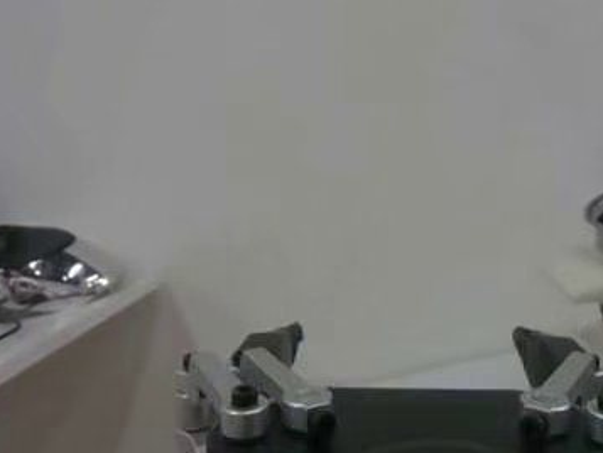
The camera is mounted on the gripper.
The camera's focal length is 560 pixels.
1. Depth reading at the spot at column 304, row 168?
A) 2.060 m B) 0.713 m C) 1.212 m
B
2. Depth reading at the spot at column 237, row 254?
A) 0.164 m B) 0.351 m C) 0.755 m
C
3. Depth reading at the spot at column 595, row 266?
A) 0.573 m B) 0.330 m
B
